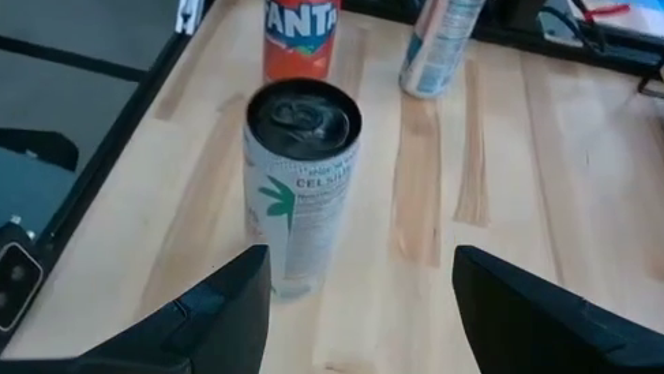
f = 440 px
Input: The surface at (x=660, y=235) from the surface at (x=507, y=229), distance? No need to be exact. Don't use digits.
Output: fifteen centimetres
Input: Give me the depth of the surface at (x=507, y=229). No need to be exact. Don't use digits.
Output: thirty-eight centimetres
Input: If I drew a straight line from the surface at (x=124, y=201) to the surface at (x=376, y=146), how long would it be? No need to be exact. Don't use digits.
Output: twenty-two centimetres
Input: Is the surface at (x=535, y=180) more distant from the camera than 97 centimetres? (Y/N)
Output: N
